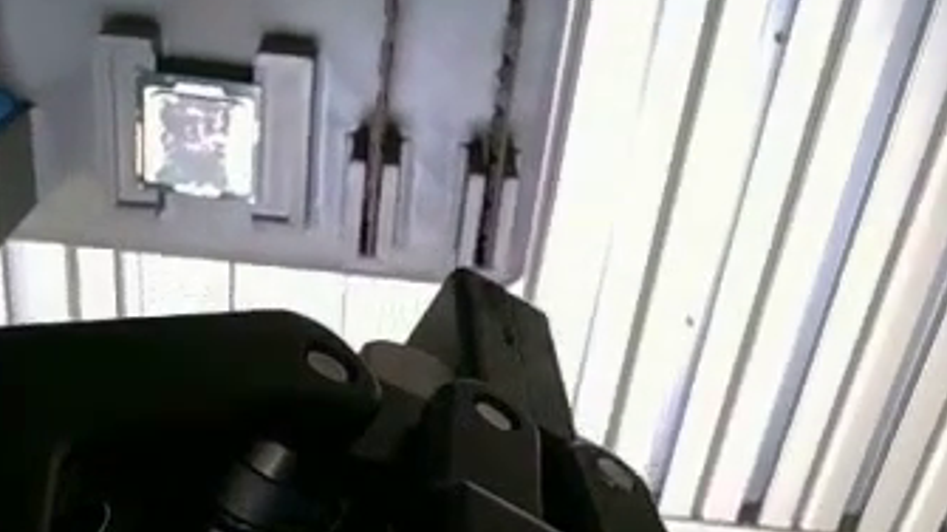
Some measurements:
How far is the square silver processor at pixel (196, 128) from me, looking through this camera, in millimeters? Approx. 335mm
Does the square silver processor at pixel (196, 128) measure wider than 57mm across? No
